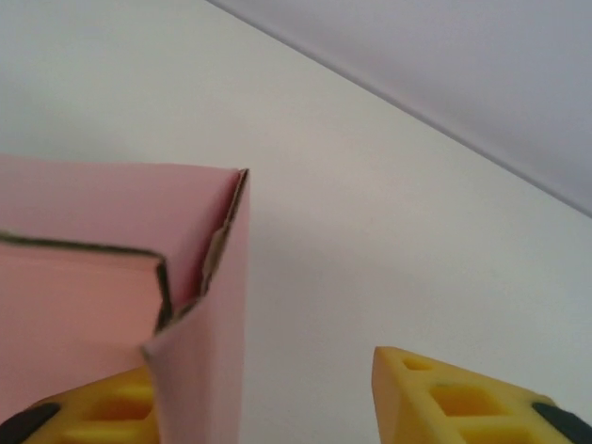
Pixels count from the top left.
**Depth estimate for the paper box at 78,213, please.**
26.0 cm

**I want the depth gap: how far behind pixel 115,253 is pixel 499,158?**
17.4 cm

**how far is pixel 378,381 from the paper box at 78,213 in real life**
24.9 cm

**Which of pixel 378,381 and pixel 9,95 is at the front, depth-wise?**
pixel 378,381

**Range to pixel 519,379?**
25.2 cm

**How far from the camera would you say pixel 42,126 is?**
26.4 cm

**Please report the distance between the lens and pixel 62,240.**
24.4 cm

